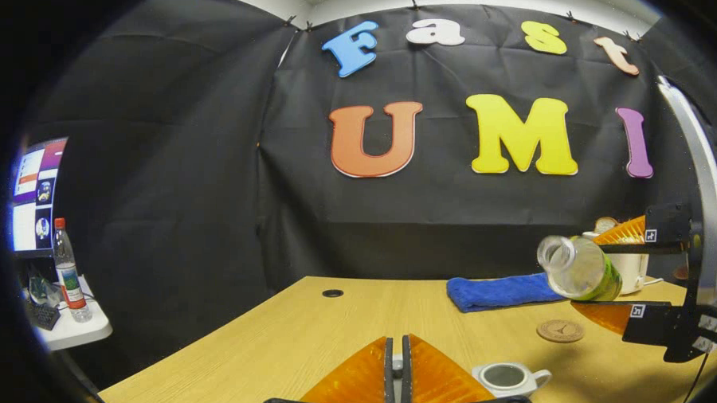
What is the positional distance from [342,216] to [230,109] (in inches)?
23.98

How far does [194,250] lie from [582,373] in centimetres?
92.9

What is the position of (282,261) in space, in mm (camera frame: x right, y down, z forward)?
(-274, 231, 847)

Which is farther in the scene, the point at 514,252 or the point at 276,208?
the point at 276,208

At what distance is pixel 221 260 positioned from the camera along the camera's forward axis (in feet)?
2.351

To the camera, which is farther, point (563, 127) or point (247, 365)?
point (563, 127)

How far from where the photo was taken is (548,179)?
0.579m

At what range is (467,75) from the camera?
71.1cm

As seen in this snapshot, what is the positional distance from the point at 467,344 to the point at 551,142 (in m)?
0.683

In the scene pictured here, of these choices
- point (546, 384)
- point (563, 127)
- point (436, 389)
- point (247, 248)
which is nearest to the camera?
point (436, 389)

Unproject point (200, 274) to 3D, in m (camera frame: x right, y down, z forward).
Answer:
(-0.502, 0.230, 0.649)

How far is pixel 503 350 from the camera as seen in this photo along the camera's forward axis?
0.847 feet

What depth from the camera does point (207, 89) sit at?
27.64 inches

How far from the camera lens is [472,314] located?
40.9 cm

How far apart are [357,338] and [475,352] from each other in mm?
185

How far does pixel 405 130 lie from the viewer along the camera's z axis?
760mm

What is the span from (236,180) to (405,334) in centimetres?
74.6

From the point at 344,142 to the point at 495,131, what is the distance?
0.478 m

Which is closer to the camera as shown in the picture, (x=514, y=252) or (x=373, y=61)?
(x=514, y=252)

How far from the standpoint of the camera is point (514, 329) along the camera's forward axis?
31.3cm

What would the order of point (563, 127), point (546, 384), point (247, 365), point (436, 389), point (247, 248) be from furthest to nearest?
point (247, 248), point (563, 127), point (247, 365), point (546, 384), point (436, 389)

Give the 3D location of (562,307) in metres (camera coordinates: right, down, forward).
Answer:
(0.410, 0.232, 0.347)

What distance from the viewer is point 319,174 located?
82.6cm
